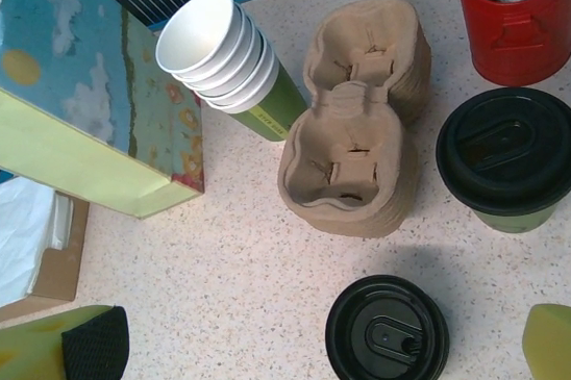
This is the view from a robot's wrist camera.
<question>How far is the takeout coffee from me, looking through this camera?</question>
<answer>24.6cm.</answer>
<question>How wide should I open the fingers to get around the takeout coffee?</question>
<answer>8.7cm.</answer>
